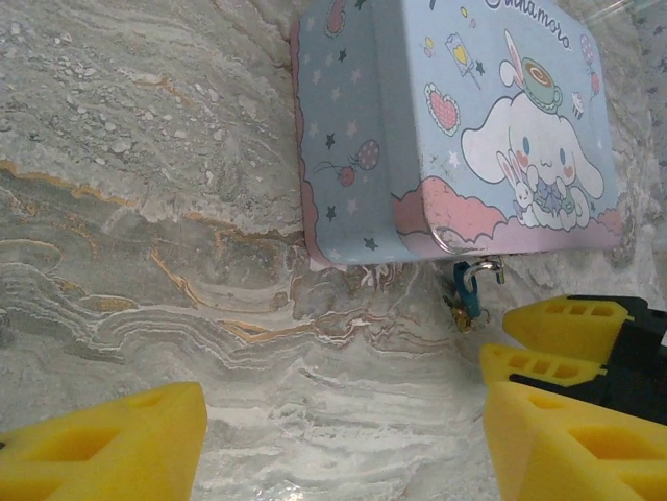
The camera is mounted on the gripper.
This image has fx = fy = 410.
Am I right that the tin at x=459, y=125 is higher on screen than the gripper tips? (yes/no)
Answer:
Yes.
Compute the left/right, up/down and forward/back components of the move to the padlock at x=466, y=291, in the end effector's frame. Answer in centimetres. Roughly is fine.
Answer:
It's 7 centimetres to the right, 5 centimetres down and 14 centimetres forward.
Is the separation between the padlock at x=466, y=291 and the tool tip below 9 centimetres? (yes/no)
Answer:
No
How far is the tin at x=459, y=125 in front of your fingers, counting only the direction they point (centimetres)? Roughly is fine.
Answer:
8 centimetres from the fingertips.
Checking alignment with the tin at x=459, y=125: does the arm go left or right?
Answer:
I'd say right.
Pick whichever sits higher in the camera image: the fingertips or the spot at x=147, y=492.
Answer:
The fingertips are higher in the camera image.
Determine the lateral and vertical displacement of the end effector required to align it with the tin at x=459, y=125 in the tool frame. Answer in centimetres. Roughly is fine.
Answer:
The sideways and vertical offset from the gripper's axis to the tin at x=459, y=125 is 4 centimetres to the right and 5 centimetres up.
